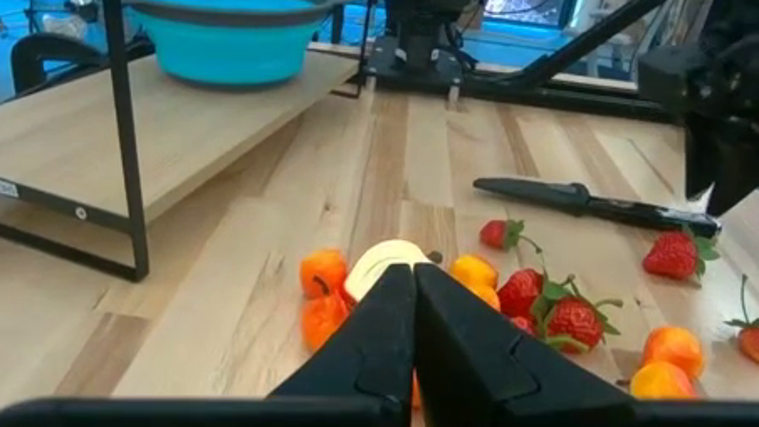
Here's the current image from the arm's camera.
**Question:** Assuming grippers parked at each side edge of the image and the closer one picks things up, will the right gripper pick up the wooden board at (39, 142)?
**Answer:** no

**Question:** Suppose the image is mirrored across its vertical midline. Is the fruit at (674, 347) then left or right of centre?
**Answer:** left

